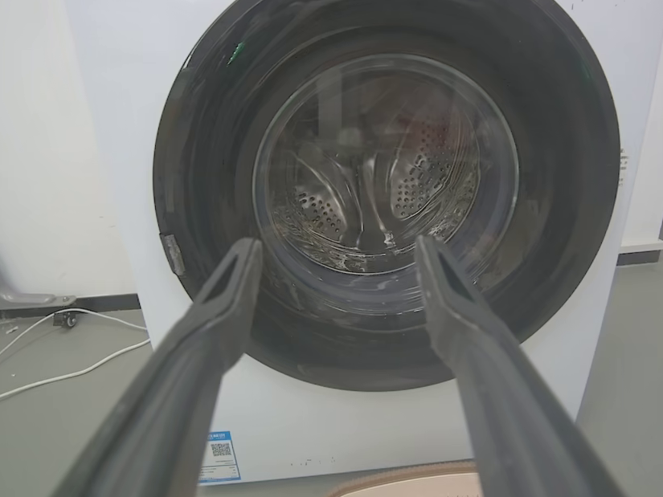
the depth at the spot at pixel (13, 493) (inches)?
about 27 inches

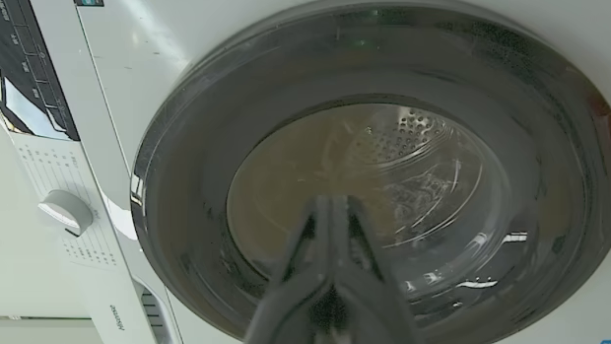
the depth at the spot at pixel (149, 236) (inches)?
about 20 inches

